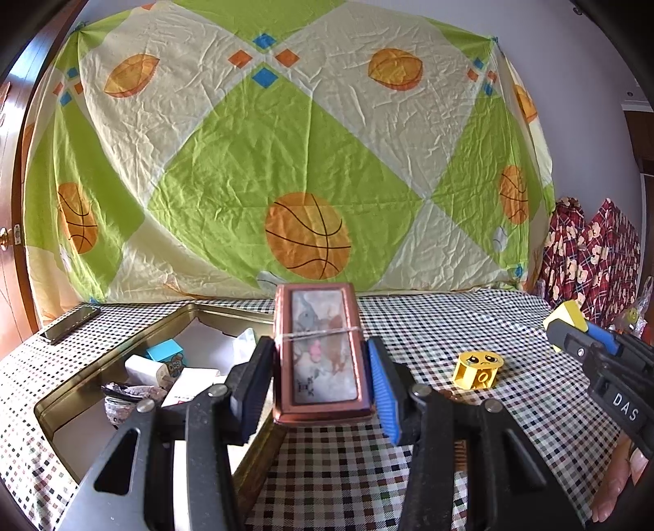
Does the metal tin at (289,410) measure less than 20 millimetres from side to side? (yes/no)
no
